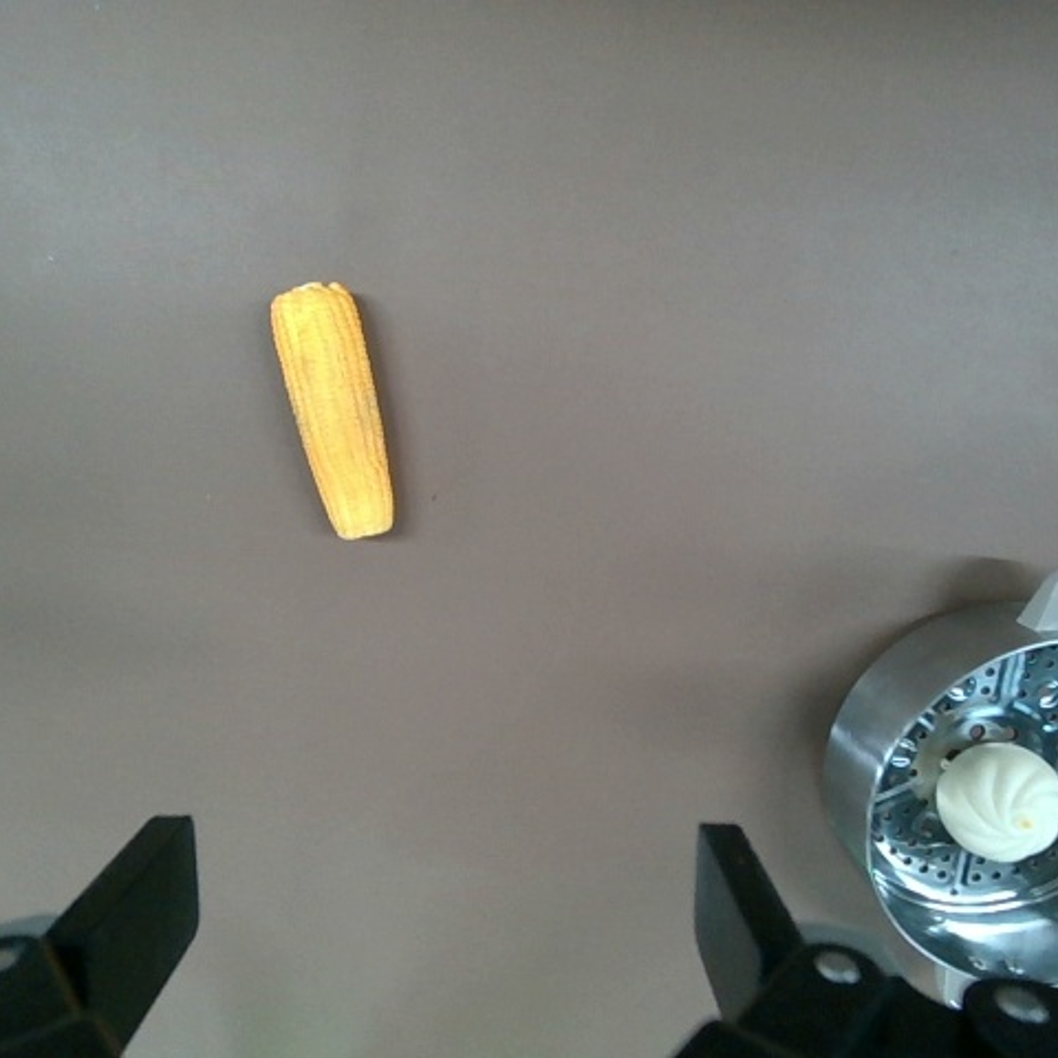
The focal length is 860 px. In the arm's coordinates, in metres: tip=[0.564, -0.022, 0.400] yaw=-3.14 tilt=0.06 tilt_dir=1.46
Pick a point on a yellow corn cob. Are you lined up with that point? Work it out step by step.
Yellow corn cob: pixel (316, 325)
Spot straight below the gripper: (492, 513)
Gap right in the image ≈ -0.099 m
Gap up in the image ≈ 0.118 m
Image right, in the arm's axes = (cos(yaw), sin(yaw)) = (cos(-3.14), sin(-3.14)) = (-1.000, -0.002)
Image up, in the arm's axes = (-sin(yaw), cos(yaw)) = (0.002, -1.000)
Move = gap right × image right + gap up × image up = -0.099 × (-1.000, -0.002) + 0.118 × (0.002, -1.000) = (0.099, -0.118) m
Goal = tip + move = (0.564, -0.022) + (0.099, -0.118) = (0.663, -0.140) m
Length of the move = √(0.099² + (-0.118)²) = 0.154 m
Lined up (within 0.02 m)? 0.154 ≥ 0.02, so no
